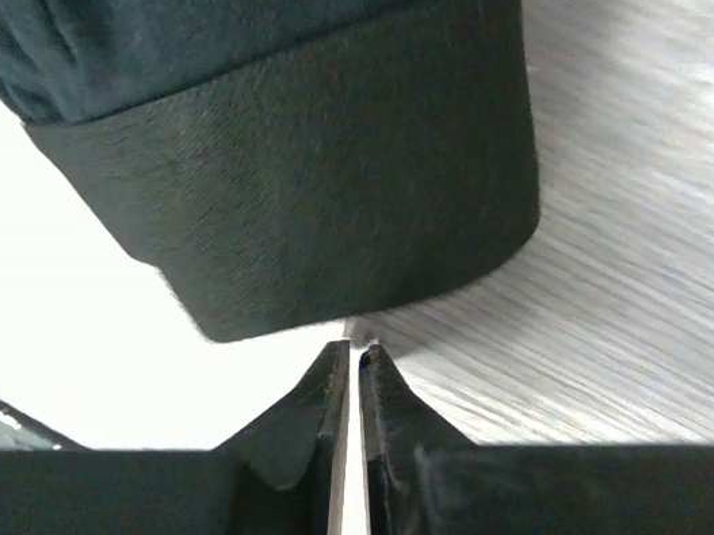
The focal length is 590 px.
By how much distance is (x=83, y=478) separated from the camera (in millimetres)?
33

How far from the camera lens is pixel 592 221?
0.372 ft

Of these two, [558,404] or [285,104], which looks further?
[558,404]

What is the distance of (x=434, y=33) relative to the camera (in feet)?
0.292

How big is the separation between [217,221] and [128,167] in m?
0.017

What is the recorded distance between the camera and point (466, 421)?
155mm

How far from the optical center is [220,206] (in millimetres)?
104

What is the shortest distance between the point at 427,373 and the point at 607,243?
0.057 meters

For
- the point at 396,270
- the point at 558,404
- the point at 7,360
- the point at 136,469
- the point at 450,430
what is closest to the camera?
the point at 136,469

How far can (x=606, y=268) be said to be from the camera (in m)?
0.118

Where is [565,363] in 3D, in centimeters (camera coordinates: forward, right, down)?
(13.3, 4.8, 2.2)

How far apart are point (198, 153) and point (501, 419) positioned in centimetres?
10.1

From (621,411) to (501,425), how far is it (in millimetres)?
30

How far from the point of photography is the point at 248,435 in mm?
88

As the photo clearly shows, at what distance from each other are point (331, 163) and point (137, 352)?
0.389ft

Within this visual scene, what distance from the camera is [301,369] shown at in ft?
0.543

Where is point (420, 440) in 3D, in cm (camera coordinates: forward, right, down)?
(8.3, 0.9, 2.5)

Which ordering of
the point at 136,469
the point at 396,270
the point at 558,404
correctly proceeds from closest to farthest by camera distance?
the point at 136,469 → the point at 396,270 → the point at 558,404

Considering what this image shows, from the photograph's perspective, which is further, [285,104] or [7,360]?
[7,360]

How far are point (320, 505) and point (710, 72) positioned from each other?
9.1cm

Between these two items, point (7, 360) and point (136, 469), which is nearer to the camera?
point (136, 469)

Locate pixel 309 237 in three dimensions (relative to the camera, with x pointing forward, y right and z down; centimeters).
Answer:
(10.8, -0.9, -0.5)

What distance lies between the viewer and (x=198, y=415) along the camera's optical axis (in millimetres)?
195
